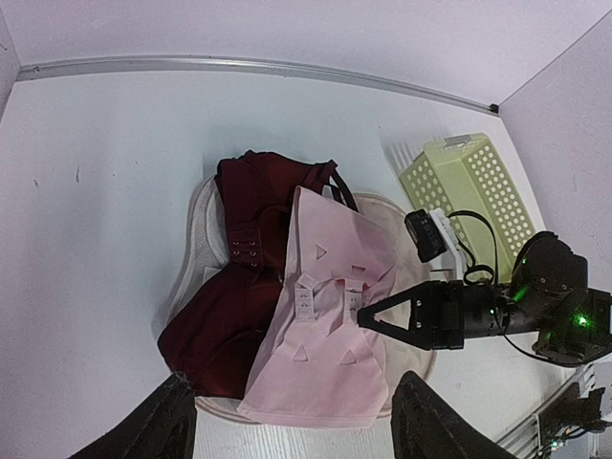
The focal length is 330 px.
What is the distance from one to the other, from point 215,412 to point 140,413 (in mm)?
297

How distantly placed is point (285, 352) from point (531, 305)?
0.787 ft

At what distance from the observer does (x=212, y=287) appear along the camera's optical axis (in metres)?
0.326

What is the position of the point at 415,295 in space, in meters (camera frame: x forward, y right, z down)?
(0.291, 0.111, 0.067)

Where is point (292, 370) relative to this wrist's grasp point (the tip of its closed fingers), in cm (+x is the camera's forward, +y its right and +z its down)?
(21.2, -0.5, 9.3)

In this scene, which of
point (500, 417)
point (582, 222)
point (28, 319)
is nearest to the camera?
point (28, 319)

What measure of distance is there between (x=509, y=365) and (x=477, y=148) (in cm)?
41.3

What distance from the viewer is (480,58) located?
0.592m

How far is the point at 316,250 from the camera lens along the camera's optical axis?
35.1 centimetres

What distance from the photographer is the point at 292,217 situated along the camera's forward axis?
0.359 m

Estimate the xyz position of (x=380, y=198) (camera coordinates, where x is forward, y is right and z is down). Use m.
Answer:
(0.492, 0.126, -0.040)

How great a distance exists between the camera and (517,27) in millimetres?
493

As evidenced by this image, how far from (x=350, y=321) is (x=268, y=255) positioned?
11.3cm

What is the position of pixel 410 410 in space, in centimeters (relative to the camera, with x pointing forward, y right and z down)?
(8.0, 3.2, 5.3)

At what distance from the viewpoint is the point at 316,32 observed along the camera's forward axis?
497 millimetres

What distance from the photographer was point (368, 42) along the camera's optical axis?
534mm

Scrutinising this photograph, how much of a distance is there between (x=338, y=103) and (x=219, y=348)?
1.424ft

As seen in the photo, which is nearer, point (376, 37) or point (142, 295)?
point (142, 295)

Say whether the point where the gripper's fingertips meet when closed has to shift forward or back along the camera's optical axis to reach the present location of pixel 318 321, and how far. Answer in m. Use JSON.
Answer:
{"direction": "forward", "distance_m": 0.229}

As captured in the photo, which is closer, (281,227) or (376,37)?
(281,227)

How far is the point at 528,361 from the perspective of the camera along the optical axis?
0.490 meters

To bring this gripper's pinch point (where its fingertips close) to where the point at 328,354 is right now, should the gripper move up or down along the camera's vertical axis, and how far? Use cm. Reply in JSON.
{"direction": "down", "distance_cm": 8.1}

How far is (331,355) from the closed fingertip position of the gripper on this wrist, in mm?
244

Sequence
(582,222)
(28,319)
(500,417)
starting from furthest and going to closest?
(582,222) → (500,417) → (28,319)

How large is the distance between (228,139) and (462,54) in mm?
533

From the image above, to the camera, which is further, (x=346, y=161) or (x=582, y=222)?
(x=582, y=222)

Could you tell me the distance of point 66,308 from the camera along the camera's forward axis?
29.8 cm
